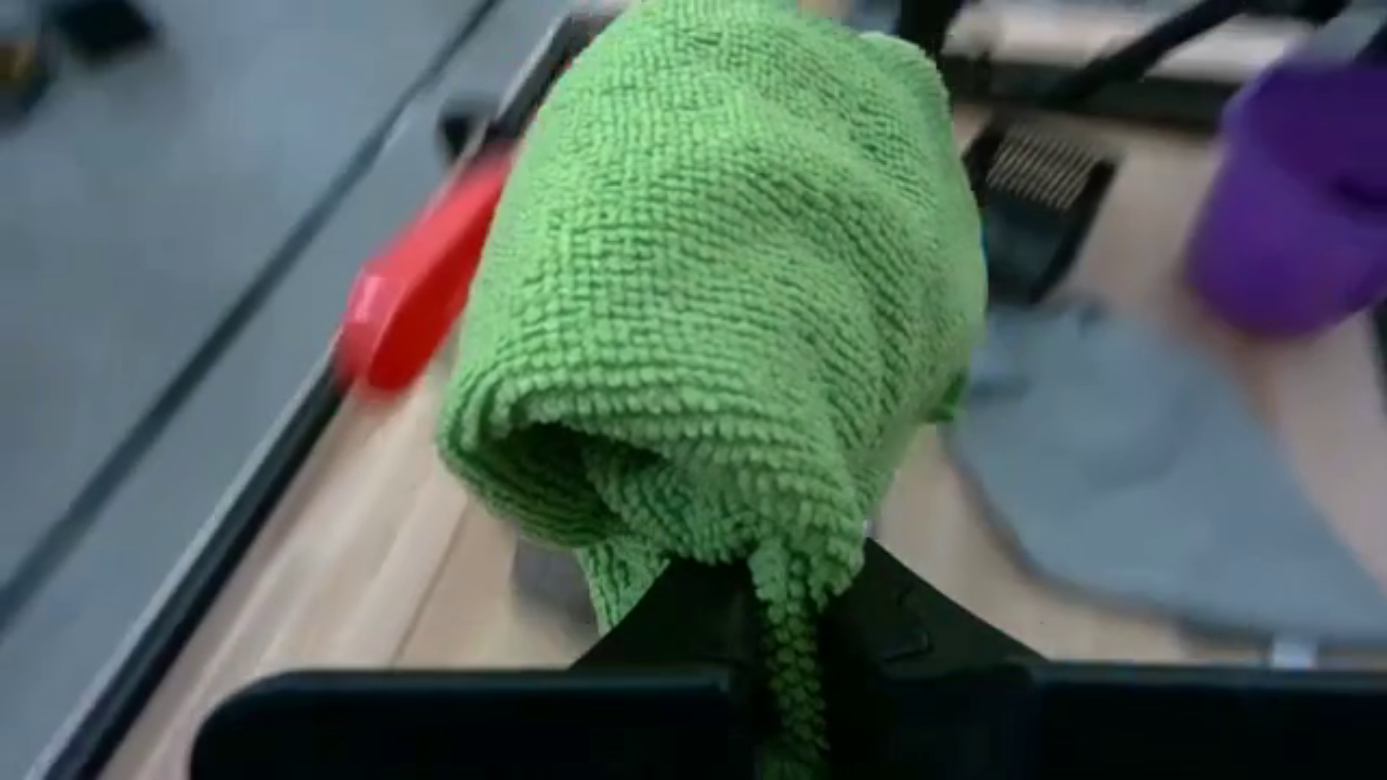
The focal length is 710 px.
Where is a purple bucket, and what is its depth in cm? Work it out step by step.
Position in the image: (1288, 245)
Edge pixels: (1287, 66), (1287, 334)
Span in pixels = 334 - 66 = 268 px
Physical span: about 17.5 cm
Depth = focal length * physical span / span in pixels = 710 * 17.5 / 268 = 46.4 cm
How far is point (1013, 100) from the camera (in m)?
0.65
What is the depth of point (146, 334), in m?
1.77
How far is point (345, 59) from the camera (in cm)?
239.5
